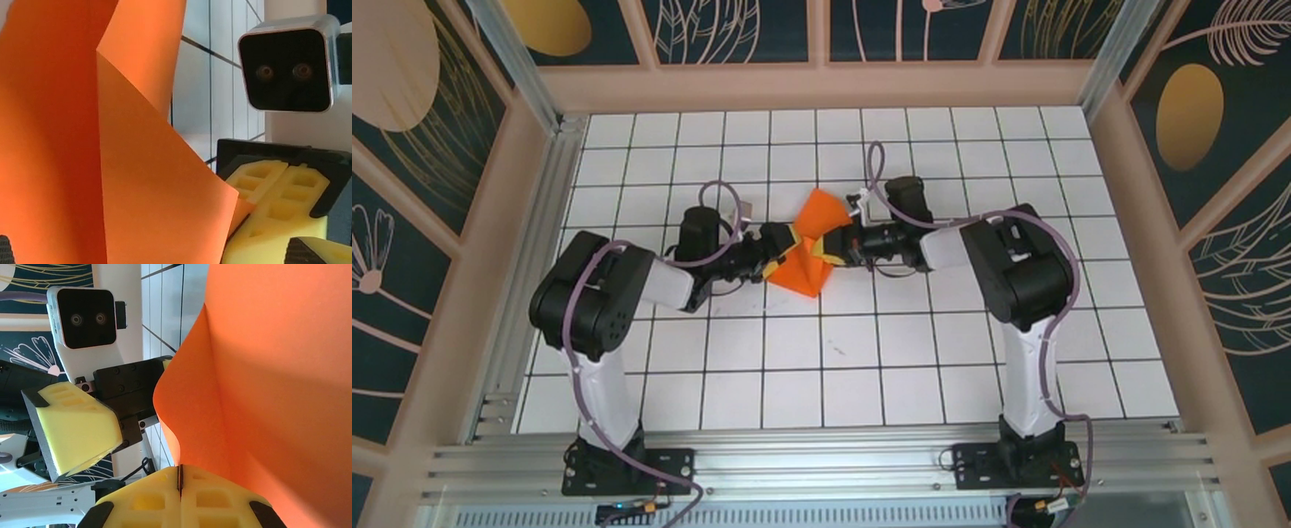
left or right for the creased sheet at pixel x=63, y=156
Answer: left
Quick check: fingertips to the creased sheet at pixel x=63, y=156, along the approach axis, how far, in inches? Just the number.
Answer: 2.0
